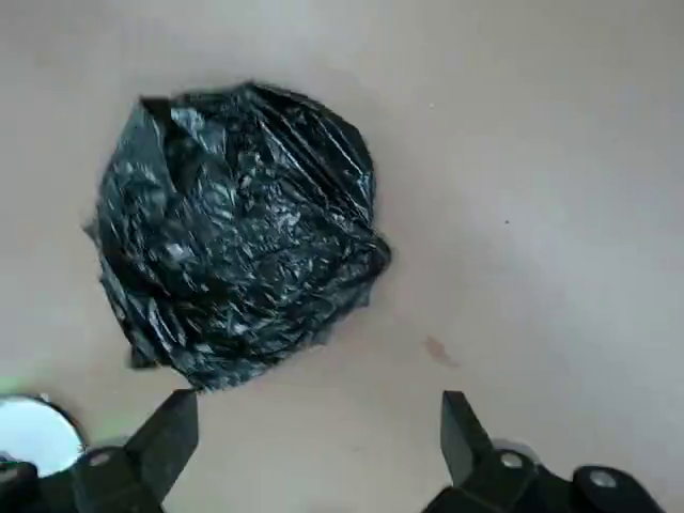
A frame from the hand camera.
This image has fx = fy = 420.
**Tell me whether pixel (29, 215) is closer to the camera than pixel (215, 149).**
no

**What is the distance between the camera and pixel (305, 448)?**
about 634 millimeters

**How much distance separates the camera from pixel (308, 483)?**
about 659 millimeters

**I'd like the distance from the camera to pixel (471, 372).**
about 575 millimeters

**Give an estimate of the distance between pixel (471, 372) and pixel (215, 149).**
about 439 millimeters

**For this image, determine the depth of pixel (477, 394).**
about 587 millimeters

